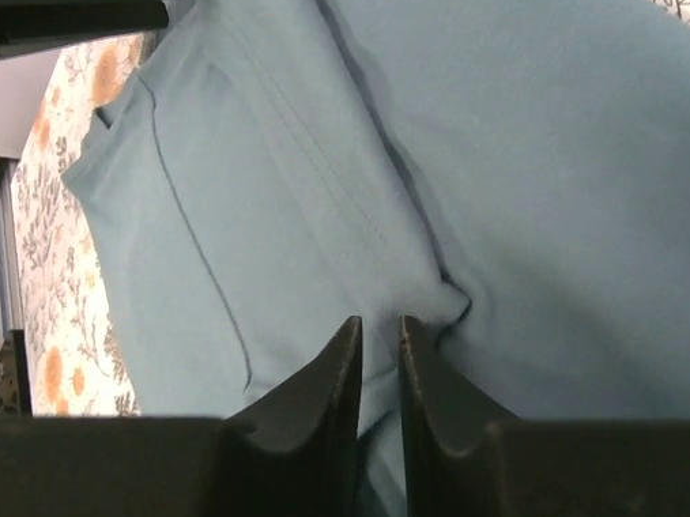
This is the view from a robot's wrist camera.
Query: How far does the hand need to go straight ahead to be even with the cloth at column 440, row 124? [m] Answer in JSON.
Result: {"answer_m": 0.053}
Query: The gripper must shift which way to line up with the cloth at column 440, row 124, left or right? Answer in JSON.
Result: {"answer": "right"}
